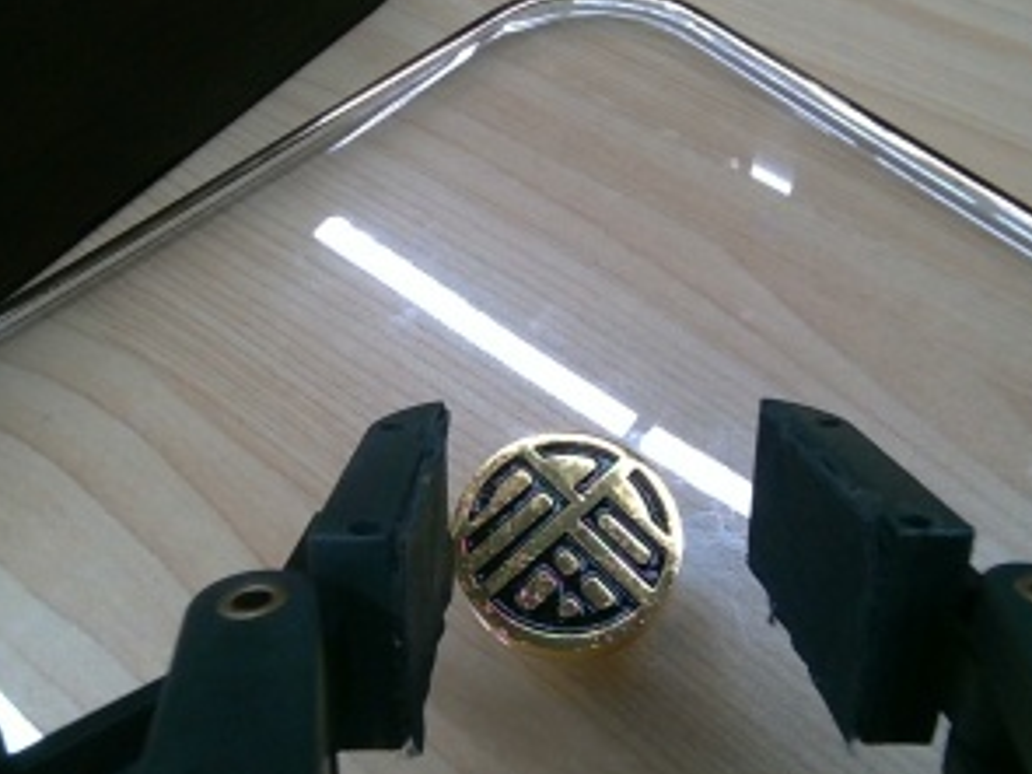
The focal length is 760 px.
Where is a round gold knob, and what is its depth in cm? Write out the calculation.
Location: (568, 530)
Endpoints: (566, 436), (566, 649)
Span in pixels = 649 - 436 = 213 px
True span ≈ 3.1 cm
Depth = focal length · true span / span in pixels = 760 · 3.1 / 213 = 11.1 cm
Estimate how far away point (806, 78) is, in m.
0.191
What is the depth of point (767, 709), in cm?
12.2
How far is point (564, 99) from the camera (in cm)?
19.3
